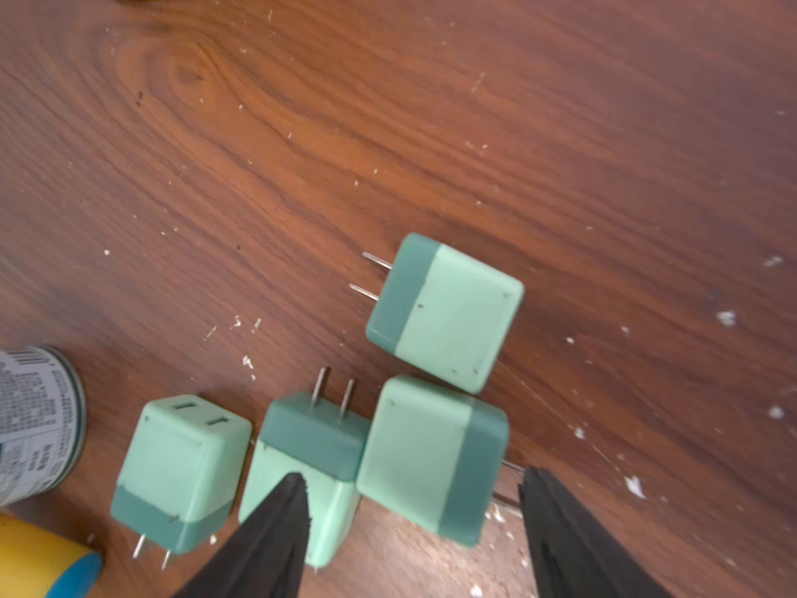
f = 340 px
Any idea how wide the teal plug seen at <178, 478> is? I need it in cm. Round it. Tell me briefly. The width across the teal plug seen at <178, 478> works out to 5 cm.
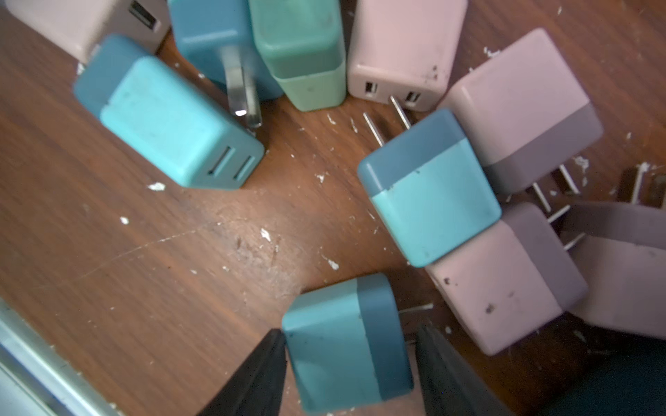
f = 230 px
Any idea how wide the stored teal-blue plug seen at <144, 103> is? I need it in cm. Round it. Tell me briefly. The width across the stored teal-blue plug seen at <144, 103> works out to 3 cm.
